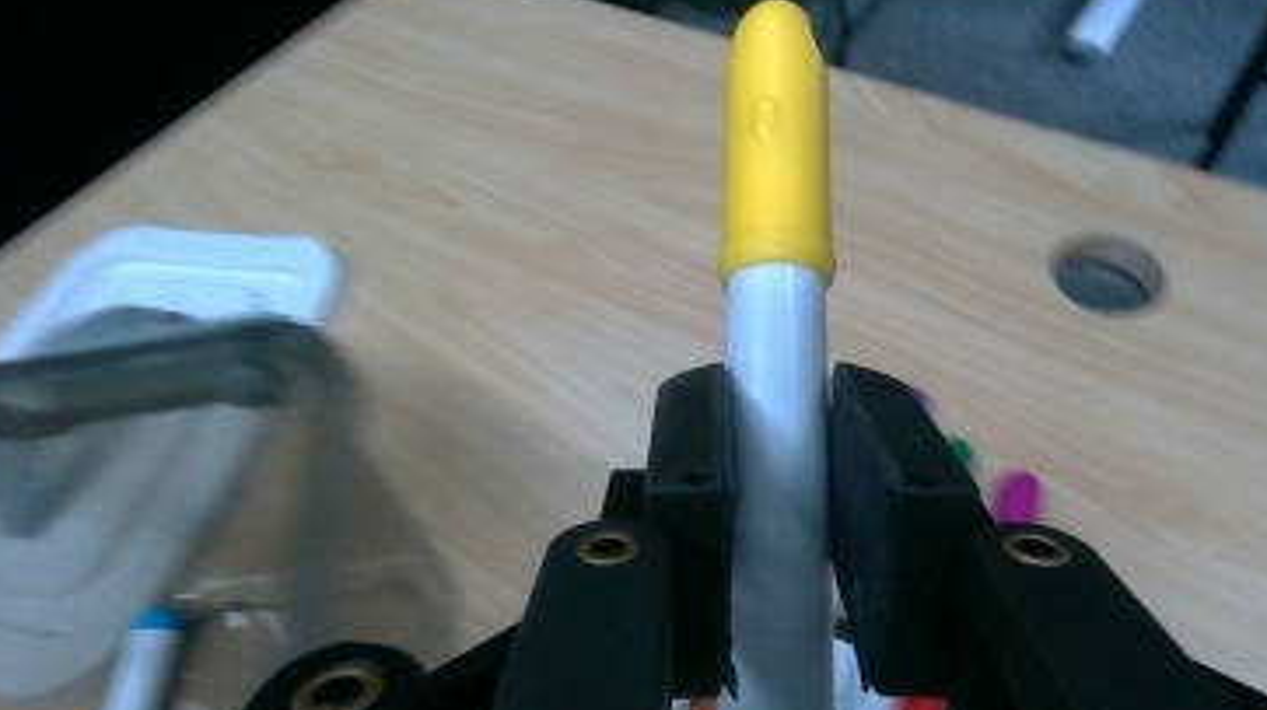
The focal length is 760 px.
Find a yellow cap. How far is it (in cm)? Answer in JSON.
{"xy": [775, 138], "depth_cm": 10.6}
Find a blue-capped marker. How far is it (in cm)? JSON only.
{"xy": [127, 680], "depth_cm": 28.3}
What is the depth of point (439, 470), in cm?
33.4
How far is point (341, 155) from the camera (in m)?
0.466
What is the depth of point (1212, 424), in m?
0.305
